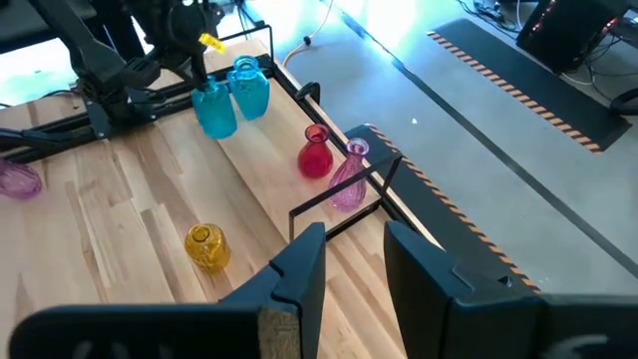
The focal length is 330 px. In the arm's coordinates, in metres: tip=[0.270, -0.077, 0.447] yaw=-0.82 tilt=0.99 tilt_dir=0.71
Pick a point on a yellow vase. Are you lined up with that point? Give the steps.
Yellow vase: pixel (204, 243)
Going straight down, the gripper lands: below the picture
Error right in the picture ~ -0.175 m
Error up in the picture ~ 0.160 m
Picture right, in the arm's axes = (cos(yaw), sin(yaw)) = (cos(-0.82), sin(-0.82)) = (0.682, -0.731)
Picture up, in the arm's axes = (-sin(yaw), cos(yaw)) = (0.731, 0.682)
Move = error right * picture right + error up * picture up = -0.175 * (0.682, -0.731) + 0.160 * (0.731, 0.682) = (-0.002, 0.237) m
Goal = tip + move = (0.270, -0.077) + (-0.002, 0.237) = (0.268, 0.160) m
Length of the move = sqrt((-0.002)**2 + 0.237**2) = 0.237 m
Lined up (within 0.02 m)? 0.237 >= 0.02, so no
